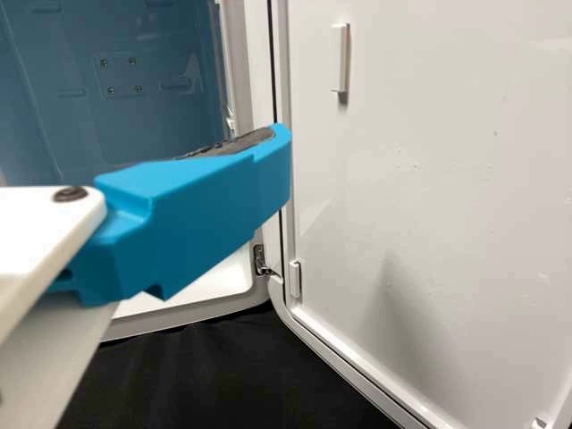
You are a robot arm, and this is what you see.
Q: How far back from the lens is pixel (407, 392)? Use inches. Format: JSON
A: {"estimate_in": 10.4}
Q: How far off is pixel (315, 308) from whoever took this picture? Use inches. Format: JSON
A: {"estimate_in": 12.6}
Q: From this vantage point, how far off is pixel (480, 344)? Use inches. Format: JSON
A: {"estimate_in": 8.1}
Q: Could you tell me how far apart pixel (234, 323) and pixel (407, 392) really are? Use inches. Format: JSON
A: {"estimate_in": 7.0}
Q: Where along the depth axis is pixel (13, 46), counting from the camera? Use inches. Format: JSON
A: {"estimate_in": 16.0}
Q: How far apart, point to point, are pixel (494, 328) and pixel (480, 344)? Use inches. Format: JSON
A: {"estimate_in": 0.6}
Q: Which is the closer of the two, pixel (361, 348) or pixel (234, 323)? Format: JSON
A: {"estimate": "pixel (361, 348)"}
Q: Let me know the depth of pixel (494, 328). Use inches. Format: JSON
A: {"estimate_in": 7.7}
